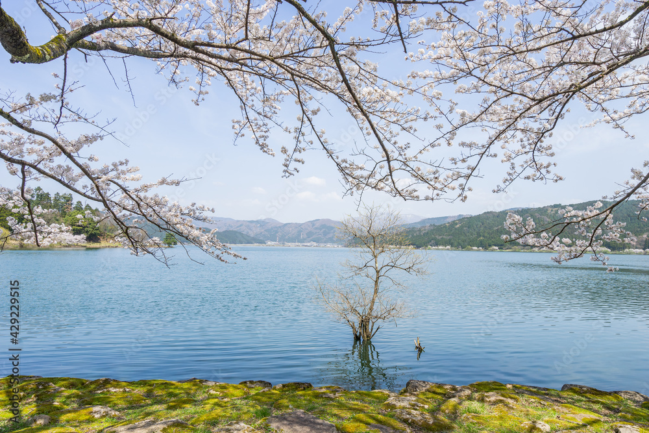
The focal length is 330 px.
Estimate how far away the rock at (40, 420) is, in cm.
500.8
